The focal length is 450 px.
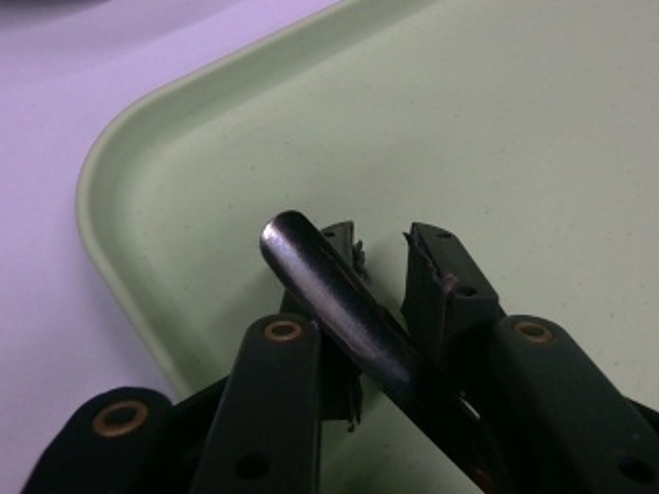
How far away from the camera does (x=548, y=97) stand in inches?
5.42

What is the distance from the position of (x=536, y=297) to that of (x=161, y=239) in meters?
0.094

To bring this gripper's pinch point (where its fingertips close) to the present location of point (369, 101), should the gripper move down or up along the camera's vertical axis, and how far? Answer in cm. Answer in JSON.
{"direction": "up", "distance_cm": 4.9}

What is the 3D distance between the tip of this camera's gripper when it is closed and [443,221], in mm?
22

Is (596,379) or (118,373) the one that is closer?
(596,379)

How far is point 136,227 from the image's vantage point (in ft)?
0.364

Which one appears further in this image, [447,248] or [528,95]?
[528,95]

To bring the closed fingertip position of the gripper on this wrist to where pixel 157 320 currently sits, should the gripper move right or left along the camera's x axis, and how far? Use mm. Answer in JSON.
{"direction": "left", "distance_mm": 50}

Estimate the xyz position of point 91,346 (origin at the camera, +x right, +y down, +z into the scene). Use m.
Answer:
(-0.056, 0.024, 0.106)

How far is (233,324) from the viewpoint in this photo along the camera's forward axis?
0.102 meters

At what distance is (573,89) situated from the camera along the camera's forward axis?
0.140 meters

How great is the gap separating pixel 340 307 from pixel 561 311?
6.6 centimetres

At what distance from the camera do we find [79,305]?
109 millimetres

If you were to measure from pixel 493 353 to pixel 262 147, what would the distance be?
3.20 inches

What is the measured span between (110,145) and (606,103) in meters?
0.146

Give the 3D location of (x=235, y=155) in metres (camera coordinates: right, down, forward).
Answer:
(-0.025, -0.025, 0.120)

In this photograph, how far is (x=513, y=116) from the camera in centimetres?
13.3

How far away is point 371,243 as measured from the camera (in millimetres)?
113

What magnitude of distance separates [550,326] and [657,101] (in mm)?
116

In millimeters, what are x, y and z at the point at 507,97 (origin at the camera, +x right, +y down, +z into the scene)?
(55, -46, 136)

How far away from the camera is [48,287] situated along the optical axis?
0.363ft

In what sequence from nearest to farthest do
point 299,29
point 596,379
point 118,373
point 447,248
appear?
1. point 596,379
2. point 447,248
3. point 118,373
4. point 299,29

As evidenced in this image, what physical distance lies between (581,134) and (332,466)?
4.61 inches

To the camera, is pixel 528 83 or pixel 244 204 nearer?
pixel 244 204

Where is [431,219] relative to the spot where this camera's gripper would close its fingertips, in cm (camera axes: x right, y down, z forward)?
(1.4, -1.4, 0.4)

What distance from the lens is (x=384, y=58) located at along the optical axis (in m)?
0.139

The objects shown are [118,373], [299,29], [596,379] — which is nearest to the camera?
[596,379]
